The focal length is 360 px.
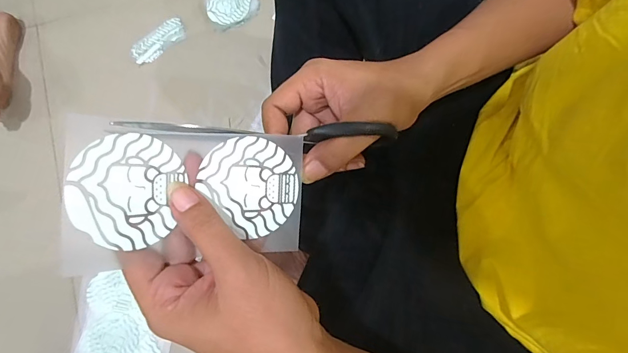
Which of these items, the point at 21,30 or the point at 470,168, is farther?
the point at 21,30

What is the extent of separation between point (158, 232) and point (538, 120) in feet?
1.103

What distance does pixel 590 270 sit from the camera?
0.274 m

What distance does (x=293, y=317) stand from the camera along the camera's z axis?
0.682 feet

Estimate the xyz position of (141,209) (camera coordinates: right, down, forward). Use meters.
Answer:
(-0.105, 0.020, 0.210)

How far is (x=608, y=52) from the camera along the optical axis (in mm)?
275

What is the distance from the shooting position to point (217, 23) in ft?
2.073

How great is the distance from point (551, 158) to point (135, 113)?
22.83 inches

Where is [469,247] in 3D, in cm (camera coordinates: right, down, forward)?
(15.3, 7.0, 37.8)

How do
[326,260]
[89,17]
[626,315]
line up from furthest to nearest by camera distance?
[89,17], [326,260], [626,315]

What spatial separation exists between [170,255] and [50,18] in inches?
26.09

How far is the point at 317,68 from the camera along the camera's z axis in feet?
0.916

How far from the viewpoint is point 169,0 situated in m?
0.645

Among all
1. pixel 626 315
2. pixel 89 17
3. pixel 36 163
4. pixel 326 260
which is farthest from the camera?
pixel 89 17

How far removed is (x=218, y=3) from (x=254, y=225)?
0.545m

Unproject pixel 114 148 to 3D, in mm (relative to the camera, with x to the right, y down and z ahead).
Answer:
(-119, -17, 203)

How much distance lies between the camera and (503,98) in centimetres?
41.8

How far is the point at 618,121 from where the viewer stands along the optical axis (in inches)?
10.34

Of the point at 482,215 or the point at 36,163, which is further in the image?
the point at 36,163

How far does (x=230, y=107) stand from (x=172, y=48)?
0.156 m

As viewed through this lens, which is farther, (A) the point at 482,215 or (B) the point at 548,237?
(A) the point at 482,215

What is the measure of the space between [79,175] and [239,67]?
1.575 feet

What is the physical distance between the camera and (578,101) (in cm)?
30.2
